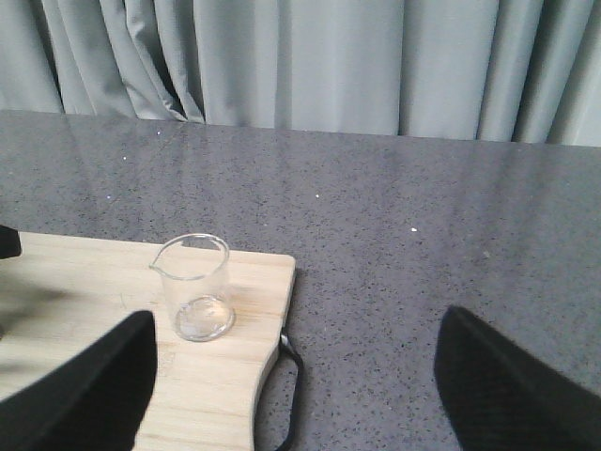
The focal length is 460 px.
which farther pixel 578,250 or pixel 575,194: pixel 575,194
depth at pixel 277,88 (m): 0.682
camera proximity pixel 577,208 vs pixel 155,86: pixel 577,208
